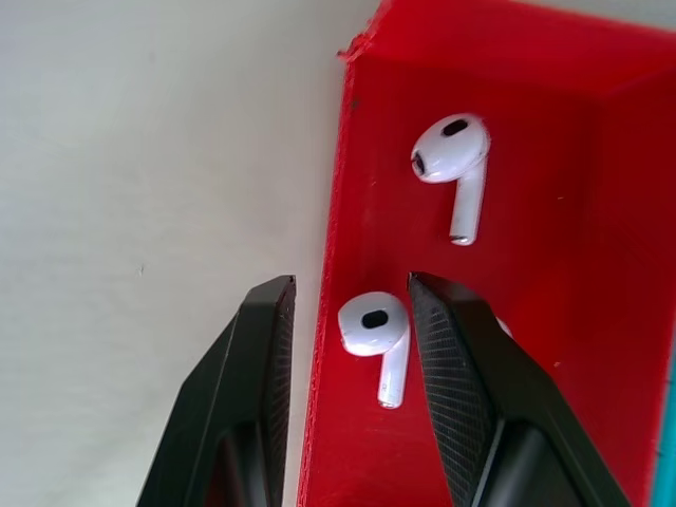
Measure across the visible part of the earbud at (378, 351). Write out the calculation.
Physical size ≈ 3.4 cm
Endpoints: (367, 292), (390, 407)
Size in the image = √((390 - 367)² + (407 - 292)²) = 117 px
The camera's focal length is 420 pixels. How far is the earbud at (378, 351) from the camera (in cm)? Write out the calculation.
Depth = focal length · physical size / size in the image = 420 · 3.4 / 117 = 12.2 cm
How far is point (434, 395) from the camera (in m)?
0.083
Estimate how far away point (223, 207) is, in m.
0.125
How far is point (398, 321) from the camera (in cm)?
11.3
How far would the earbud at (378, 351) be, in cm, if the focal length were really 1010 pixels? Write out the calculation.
Depth = focal length · physical size / size in the image = 1010 · 3.4 / 117 = 29.4 cm
